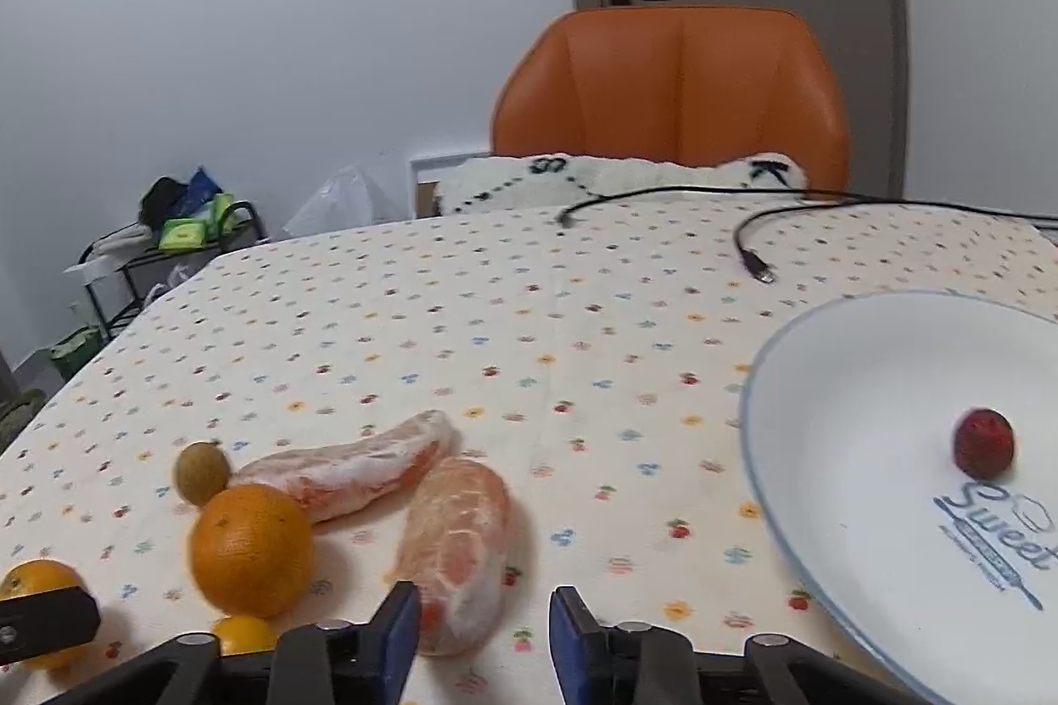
Operator: Find the depth of the white plate at (892, 430).
Robot: 0.196 metres
Operator: Would you say the peeled segment at (459, 547) is wider than 0.07 metres?
Robot: no
Operator: What is the distance between the camera and the peeled segment at (459, 547)?
Robot: 0.171 metres
